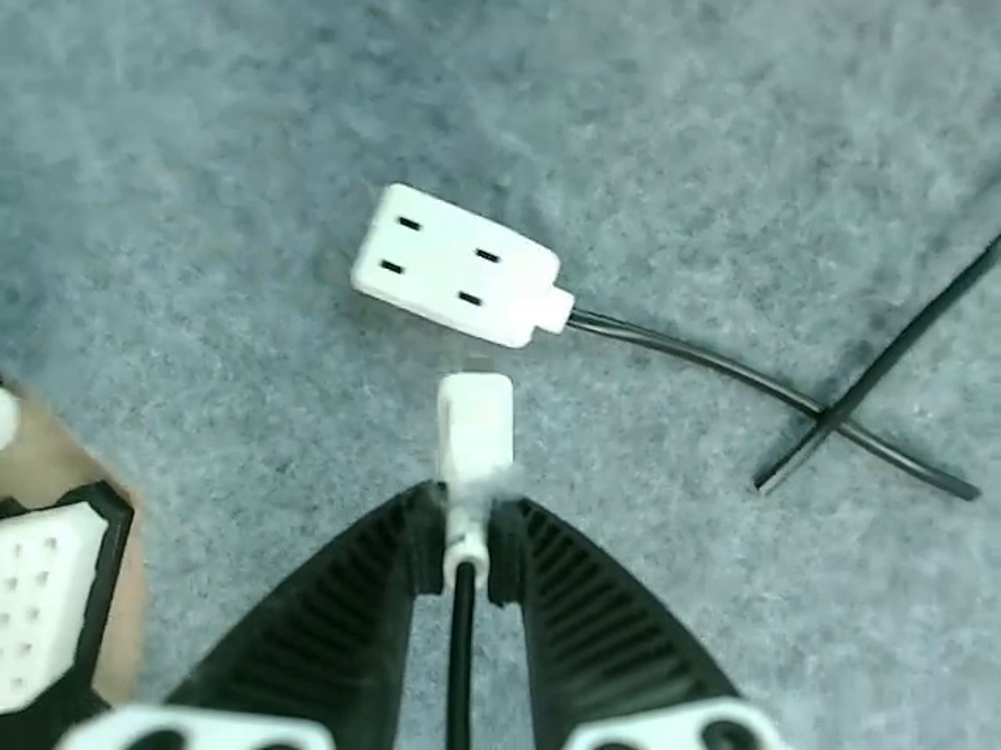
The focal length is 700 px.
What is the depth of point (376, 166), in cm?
19.7
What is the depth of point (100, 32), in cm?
19.3
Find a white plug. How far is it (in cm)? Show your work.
Location: (440, 261)
Endpoints: (368, 233), (570, 313)
Span in pixels = √((570 − 368)² + (313 − 233)²) = 217 px
Physical span ≈ 5.6 cm
Distance from the camera = focal length × physical span / span in pixels = 700 × 5.6 / 217 = 18.1 cm
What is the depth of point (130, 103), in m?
0.20
